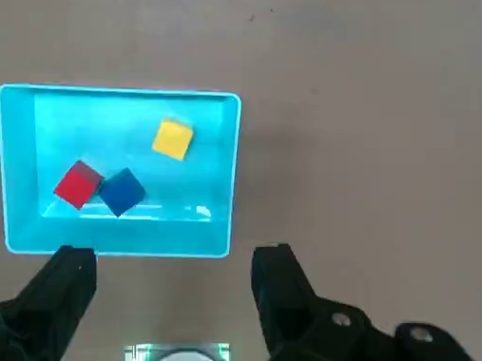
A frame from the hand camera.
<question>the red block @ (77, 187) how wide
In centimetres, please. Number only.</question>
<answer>4.9</answer>
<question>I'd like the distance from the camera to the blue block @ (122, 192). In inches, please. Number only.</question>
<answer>22.4</answer>
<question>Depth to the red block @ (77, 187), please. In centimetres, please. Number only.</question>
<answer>55.3</answer>
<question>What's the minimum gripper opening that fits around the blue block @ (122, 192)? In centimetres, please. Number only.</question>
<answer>6.1</answer>
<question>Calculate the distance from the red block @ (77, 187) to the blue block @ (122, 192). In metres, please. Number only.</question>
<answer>0.067</answer>
